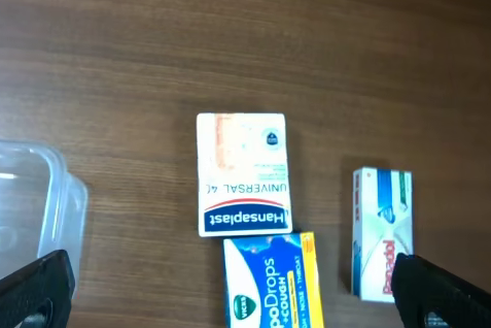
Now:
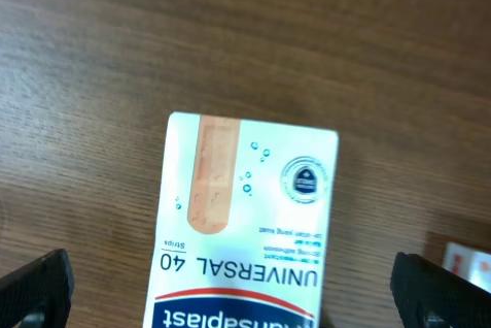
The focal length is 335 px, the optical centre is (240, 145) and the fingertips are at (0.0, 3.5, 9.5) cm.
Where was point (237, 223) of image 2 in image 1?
[241, 164]
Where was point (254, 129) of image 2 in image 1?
[242, 117]
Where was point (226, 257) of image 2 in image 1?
[239, 182]
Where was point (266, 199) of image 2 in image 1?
[254, 150]
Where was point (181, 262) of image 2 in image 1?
[215, 188]
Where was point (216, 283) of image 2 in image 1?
[235, 196]
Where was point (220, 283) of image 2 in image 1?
[237, 196]
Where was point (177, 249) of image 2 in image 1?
[212, 181]
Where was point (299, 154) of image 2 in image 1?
[266, 126]
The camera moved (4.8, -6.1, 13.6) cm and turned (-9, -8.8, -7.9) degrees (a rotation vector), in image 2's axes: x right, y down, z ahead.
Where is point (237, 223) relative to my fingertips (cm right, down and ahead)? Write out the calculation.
Match in image 1: (241, 164)
Lens distortion: small
Corrected for the turn = (241, 164) rotated by (9, 8.8, 7.9) degrees = (294, 115)
Shift in y = 115 - 223 = -108 px
Pixels from centre = 115 - 145 = -30 px
Depth = (focal length · move down - pixels from centre · move ahead) / shift = (335 · (-6.1) - (-30) · 13.6) / (-108) = (-2043.5 - (-408)) / (-108) = -1635.5 / (-108) = 15.1 cm
Right of the camera = (x - centre x) · depth / focal length = (237 - 240) · 15.1 / 335 = -0.1 cm
Down from the camera = (y - centre y) · depth / focal length = (223 - 145) · 15.1 / 335 = 3.5 cm
Offset = (right, down, depth) - fingertips = (-0.1, 3.5, 15.1) - (0.0, 3.5, 9.5) = (-0.1, 0.0, 5.6) cm
Is that point where the fingertips would close? no
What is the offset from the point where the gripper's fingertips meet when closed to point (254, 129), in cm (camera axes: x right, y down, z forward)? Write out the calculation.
Match in image 1: (242, 117)
Lens distortion: small
Corrected for the turn = (242, 117) rotated by (9, 8.8, 7.9) degrees = (302, 66)
Shift in y = 66 - 129 = -63 px
Pixels from centre = 66 - 145 = -79 px
Depth = (focal length · move down - pixels from centre · move ahead) / shift = (335 · (-6.1) - (-79) · 13.6) / (-63) = (-2043.5 - (-1074.4)) / (-63) = -969.1 / (-63) = 15.4 cm
Right of the camera = (x - centre x) · depth / focal length = (254 - 240) · 15.4 / 335 = 0.6 cm
Down from the camera = (y - centre y) · depth / focal length = (129 - 145) · 15.4 / 335 = -0.7 cm
Offset = (right, down, depth) - fingertips = (0.6, -0.7, 15.4) - (0.0, 3.5, 9.5) = (0.6, -4.2, 5.9) cm
Is that point where the fingertips would close? no
